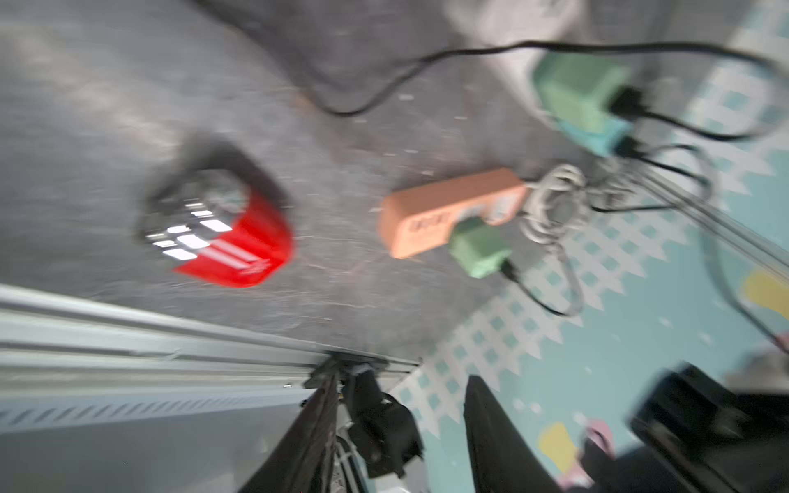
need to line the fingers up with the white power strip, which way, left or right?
right
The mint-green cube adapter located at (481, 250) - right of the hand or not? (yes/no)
yes
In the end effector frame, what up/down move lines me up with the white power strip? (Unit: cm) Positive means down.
-11.7
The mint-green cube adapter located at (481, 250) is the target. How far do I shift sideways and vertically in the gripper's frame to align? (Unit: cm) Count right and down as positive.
[7.3, 2.9]
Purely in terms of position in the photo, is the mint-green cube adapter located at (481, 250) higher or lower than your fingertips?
higher
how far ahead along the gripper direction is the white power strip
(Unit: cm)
10.9
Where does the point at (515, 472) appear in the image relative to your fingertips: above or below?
below
